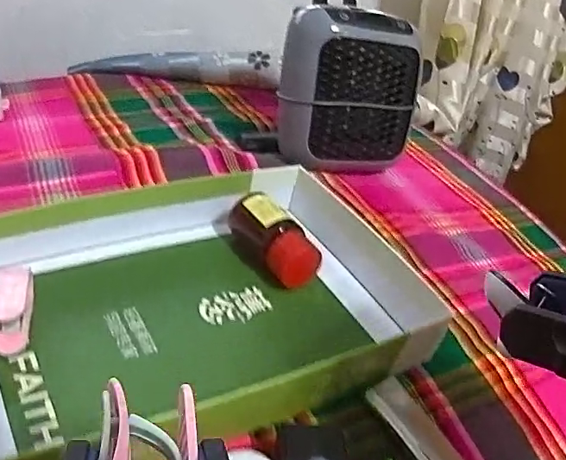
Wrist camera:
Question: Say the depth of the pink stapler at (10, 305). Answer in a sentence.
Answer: The pink stapler at (10, 305) appears at a camera distance of 8.2 in.

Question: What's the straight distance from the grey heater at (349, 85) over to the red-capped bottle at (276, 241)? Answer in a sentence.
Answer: Measured in 3D, the distance from the grey heater at (349, 85) to the red-capped bottle at (276, 241) is 6.3 in.

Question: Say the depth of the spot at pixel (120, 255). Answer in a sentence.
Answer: The spot at pixel (120, 255) lies at roughly 11.3 in from the camera.

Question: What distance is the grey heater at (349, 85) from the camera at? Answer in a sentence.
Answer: From where the picture was taken, the grey heater at (349, 85) is about 15.2 in away.

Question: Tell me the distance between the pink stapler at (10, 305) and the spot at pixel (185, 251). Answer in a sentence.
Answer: The straight-line distance between the pink stapler at (10, 305) and the spot at pixel (185, 251) is 4.5 in.

